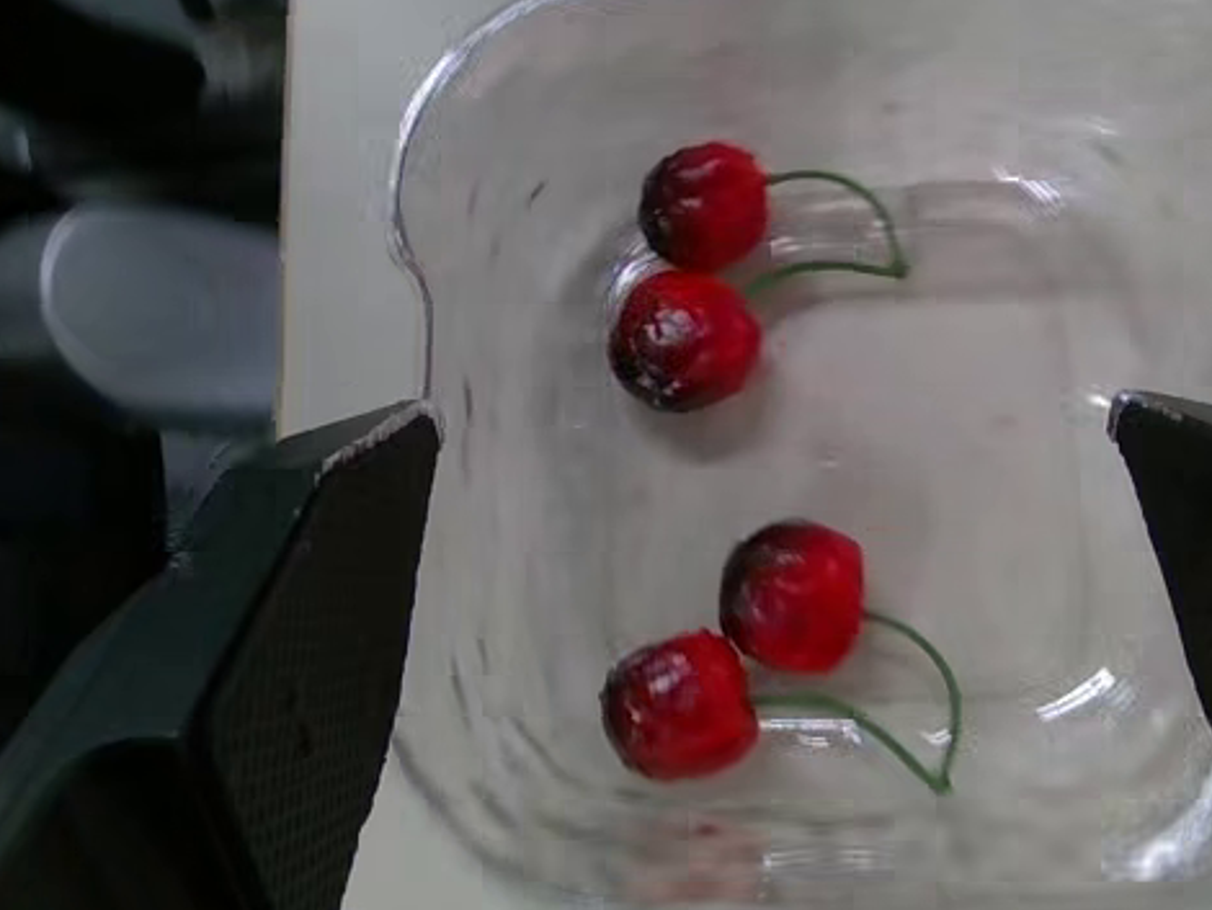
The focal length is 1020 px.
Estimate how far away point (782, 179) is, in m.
0.237
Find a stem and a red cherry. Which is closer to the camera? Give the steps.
Stem: at (898, 266), depth ≈ 23.7 cm
Red cherry: at (679, 720), depth ≈ 19.6 cm
Comparison: 19.6 < 23.7
Closer: red cherry
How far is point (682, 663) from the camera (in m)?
0.201
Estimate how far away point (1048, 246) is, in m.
0.231
